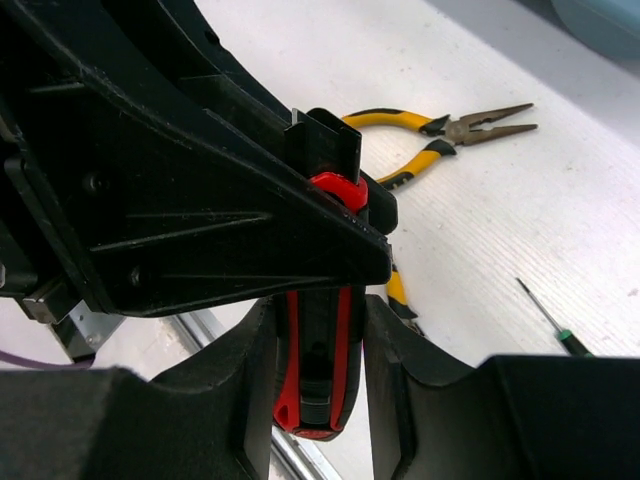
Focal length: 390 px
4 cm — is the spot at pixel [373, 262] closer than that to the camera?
No.
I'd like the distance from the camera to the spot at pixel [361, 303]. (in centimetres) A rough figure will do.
13 cm.
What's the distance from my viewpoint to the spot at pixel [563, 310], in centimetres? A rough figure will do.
29 cm.
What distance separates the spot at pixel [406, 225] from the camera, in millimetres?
333 mm.
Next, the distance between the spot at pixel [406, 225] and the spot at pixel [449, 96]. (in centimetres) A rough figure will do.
12 cm.
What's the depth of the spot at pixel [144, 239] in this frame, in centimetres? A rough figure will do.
10 cm.
